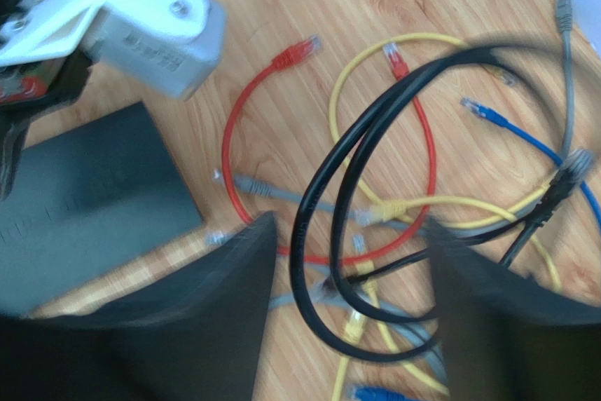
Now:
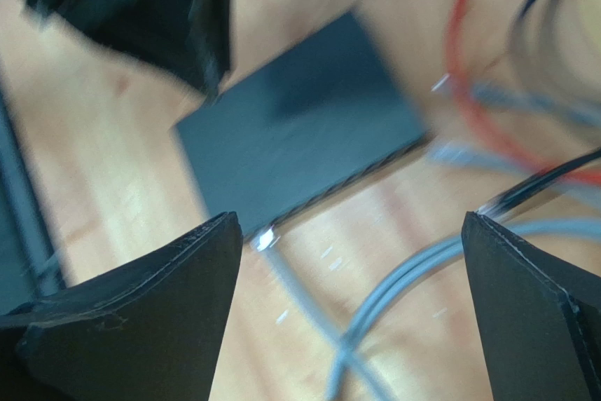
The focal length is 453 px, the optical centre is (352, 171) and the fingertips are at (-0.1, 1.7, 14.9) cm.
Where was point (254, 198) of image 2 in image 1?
[13, 282]
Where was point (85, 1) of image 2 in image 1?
out of view
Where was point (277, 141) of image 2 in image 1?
[47, 224]
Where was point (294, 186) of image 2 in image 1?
[66, 269]
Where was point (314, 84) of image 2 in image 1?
[97, 170]
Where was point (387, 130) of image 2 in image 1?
[169, 217]
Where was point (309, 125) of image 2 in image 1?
[86, 209]
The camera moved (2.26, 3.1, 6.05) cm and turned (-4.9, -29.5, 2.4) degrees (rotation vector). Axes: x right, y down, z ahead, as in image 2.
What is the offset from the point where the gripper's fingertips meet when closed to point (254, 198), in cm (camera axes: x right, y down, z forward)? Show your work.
Match in image 1: (13, 282)
Lens distortion: too large to triangulate
Depth by eye ≈ 30.0 cm
Right of the camera = (x − centre x) × depth ÷ focal length = (254 − 352) × 30.0 ÷ 453 = -6.5 cm
Down from the camera = (y − centre y) × depth ÷ focal length = (198 − 171) × 30.0 ÷ 453 = 1.8 cm
From the fingertips = (right, down, depth) − fingertips = (-6.5, 1.8, 30.0) − (-0.1, 1.7, 14.9) = (-6.4, 0.1, 15.1) cm
Would the fingertips close on that exact spot? no
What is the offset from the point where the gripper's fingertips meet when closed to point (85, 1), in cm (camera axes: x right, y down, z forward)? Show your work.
Match in image 1: out of view, so can't triangulate
Depth by eye ≈ 18.9 cm
Right of the camera ≈ -11.3 cm
Down from the camera ≈ -7.2 cm
From the fingertips = (right, down, depth) − fingertips = (-11.3, -7.2, 18.9) − (-0.1, 1.7, 14.9) = (-11.2, -8.9, 4.0) cm
Would the fingertips close on that exact spot? no
